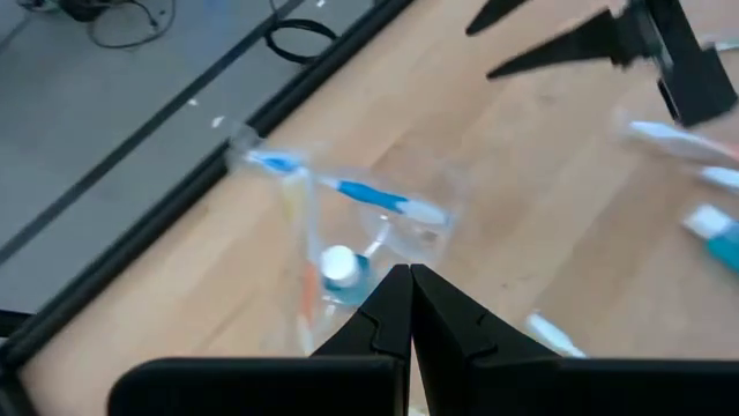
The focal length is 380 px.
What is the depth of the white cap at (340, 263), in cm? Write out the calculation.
True span: about 2.5 cm
Edge pixels: (340, 245), (340, 287)
Span in pixels = 287 - 245 = 42 px
Depth = focal length * true span / span in pixels = 380 * 2.5 / 42 = 22.6 cm
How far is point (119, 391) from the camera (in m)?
0.036
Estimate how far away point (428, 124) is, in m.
0.372
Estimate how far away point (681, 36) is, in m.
0.176
